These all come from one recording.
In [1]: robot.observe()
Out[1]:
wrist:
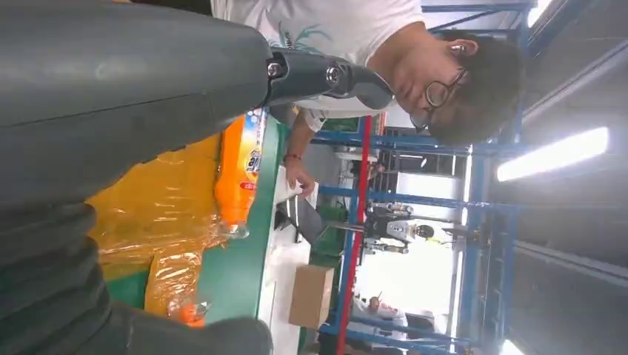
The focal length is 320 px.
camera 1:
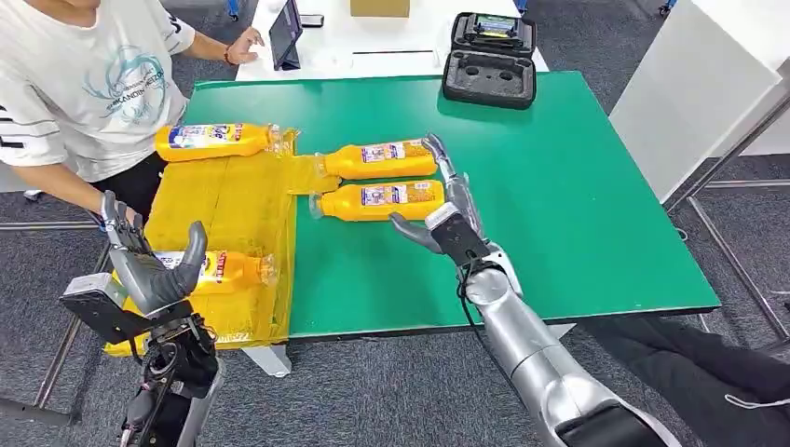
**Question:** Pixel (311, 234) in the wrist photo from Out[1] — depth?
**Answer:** 100.2 centimetres.

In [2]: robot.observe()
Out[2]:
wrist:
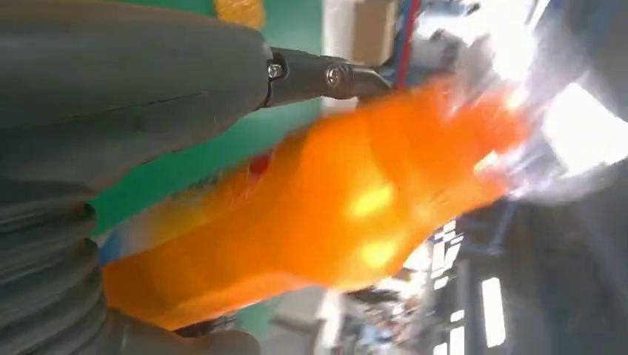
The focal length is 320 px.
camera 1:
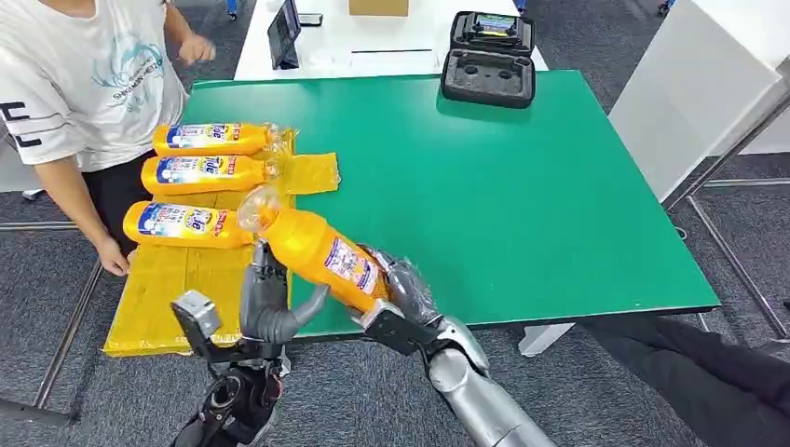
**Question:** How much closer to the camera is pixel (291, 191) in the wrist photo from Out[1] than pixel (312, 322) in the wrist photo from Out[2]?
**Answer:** 52.8 centimetres.

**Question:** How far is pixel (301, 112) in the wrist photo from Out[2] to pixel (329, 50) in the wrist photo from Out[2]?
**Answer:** 26.6 centimetres.

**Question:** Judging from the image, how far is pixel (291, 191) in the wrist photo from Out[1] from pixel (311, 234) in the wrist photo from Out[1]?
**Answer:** 15.6 centimetres.

